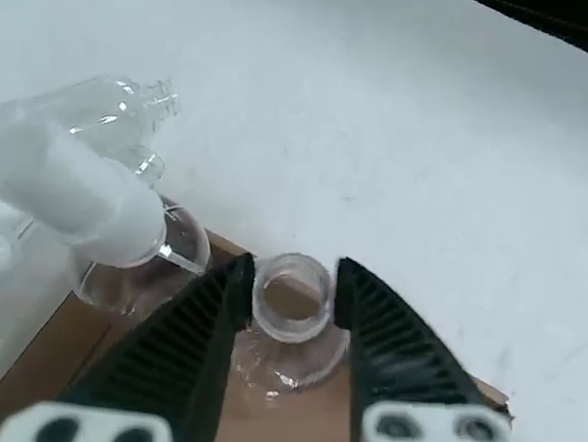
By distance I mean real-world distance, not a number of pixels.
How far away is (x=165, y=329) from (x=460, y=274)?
18.4 centimetres

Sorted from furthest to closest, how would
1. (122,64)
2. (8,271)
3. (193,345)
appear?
(122,64), (8,271), (193,345)

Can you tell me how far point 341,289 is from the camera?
0.126 metres

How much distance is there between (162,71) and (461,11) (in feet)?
0.683

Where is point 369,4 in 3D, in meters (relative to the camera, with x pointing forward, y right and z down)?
(0.321, 0.051, -0.147)

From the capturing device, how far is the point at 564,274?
25.3 centimetres

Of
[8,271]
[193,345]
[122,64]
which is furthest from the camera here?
[122,64]

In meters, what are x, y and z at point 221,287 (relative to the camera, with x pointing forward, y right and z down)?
(0.123, -0.019, 0.018)

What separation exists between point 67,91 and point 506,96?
0.873 feet

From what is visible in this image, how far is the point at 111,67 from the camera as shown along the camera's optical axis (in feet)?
0.907

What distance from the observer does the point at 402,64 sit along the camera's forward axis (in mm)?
302

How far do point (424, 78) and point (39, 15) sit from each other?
245mm

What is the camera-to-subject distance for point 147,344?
0.321 ft

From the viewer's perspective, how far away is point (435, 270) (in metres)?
0.246

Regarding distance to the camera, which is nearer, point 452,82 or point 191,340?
point 191,340

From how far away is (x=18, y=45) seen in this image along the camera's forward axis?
10.85 inches

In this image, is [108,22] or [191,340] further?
[108,22]

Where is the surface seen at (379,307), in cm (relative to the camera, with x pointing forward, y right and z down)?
(11.4, 2.1, 2.1)

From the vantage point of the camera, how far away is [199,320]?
109 millimetres

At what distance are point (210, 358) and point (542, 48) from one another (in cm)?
32.2

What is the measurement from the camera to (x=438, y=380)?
9.1 cm

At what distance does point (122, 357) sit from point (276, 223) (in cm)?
15.8

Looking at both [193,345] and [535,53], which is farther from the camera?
[535,53]
